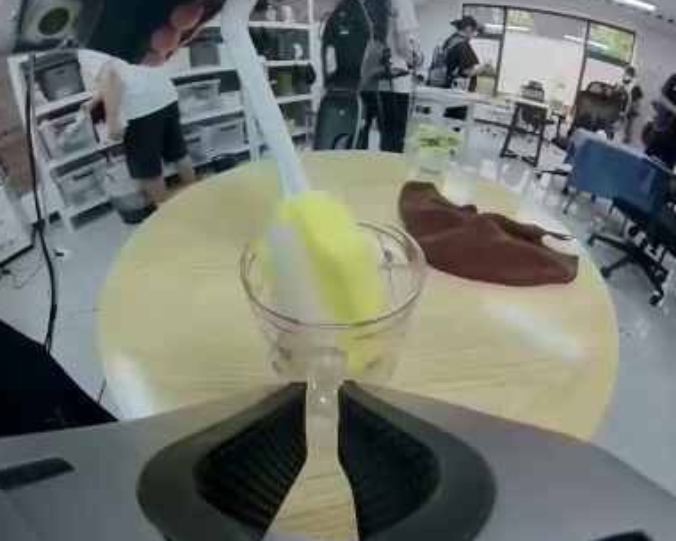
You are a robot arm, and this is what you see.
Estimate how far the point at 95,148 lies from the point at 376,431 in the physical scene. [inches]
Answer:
101.4 inches
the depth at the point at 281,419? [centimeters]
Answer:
8.8 centimeters
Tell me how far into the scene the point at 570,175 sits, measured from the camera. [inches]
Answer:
66.0 inches
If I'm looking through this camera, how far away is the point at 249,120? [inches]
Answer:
98.7 inches
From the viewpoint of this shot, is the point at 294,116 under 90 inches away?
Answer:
No
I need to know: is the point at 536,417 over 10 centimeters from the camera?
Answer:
Yes
